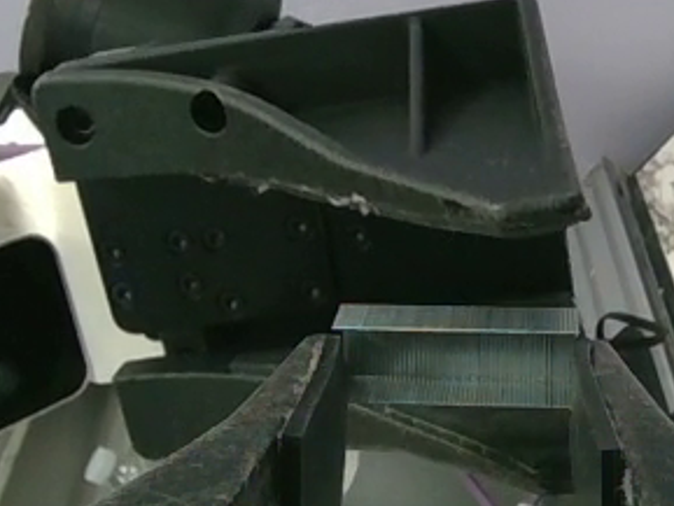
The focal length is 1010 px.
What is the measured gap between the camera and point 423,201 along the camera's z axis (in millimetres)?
150

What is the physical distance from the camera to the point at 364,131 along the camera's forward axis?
183 millimetres

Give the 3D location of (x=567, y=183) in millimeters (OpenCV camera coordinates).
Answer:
(33, -10, 141)

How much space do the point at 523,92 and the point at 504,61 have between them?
0.041 ft

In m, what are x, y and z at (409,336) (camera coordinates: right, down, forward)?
(0.011, 0.012, 0.150)

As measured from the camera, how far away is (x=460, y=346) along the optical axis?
14.9 centimetres

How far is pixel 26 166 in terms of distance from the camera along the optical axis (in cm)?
24.3

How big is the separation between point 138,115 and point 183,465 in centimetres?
11.4

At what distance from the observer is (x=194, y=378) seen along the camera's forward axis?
0.725 ft

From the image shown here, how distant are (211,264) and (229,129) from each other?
0.05 meters

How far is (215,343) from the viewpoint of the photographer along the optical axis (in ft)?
0.76

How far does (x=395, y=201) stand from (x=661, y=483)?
3.09 inches

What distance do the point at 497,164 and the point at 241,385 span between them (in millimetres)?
87

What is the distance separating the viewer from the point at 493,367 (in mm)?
149

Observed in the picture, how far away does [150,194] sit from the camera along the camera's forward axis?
0.22m

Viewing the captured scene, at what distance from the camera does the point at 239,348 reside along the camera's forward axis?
0.23m

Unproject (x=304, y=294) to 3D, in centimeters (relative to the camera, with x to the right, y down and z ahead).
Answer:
(-0.6, 0.9, 22.5)
